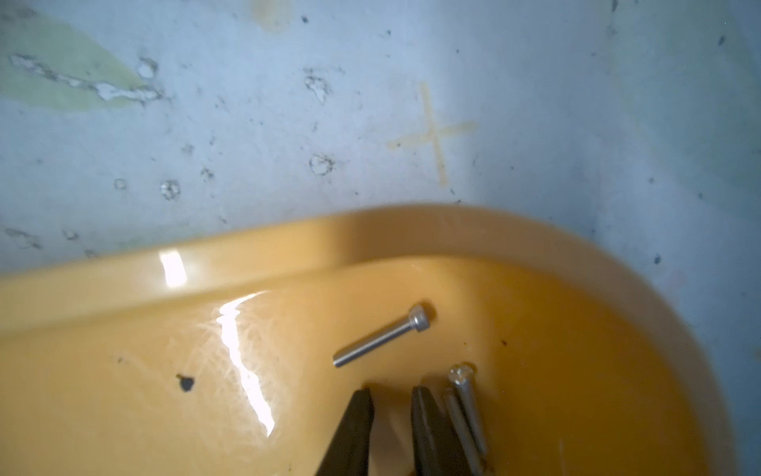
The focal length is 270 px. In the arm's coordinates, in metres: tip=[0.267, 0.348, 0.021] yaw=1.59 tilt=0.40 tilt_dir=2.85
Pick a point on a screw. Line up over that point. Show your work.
Screw: at (416, 319)
Where the gripper would land: (385, 393)
Offset right in the picture ≈ 0.011 m
Offset up in the picture ≈ 0.027 m
Picture right, in the arm's axes = (cos(yaw), sin(yaw)) = (cos(1.59), sin(1.59)) = (-0.019, 1.000)
Picture up, in the arm's axes = (-sin(yaw), cos(yaw)) = (-1.000, -0.019)
Move = offset right * picture right + offset up * picture up = 0.011 * (-0.019, 1.000) + 0.027 * (-1.000, -0.019) = (-0.027, 0.010) m
Goal = tip + move = (0.267, 0.348) + (-0.027, 0.010) = (0.240, 0.358) m
Length of the move = sqrt((-0.027)^2 + 0.010^2) = 0.029 m
Lined up already (within 0.02 m)? 0.029 >= 0.02, so no
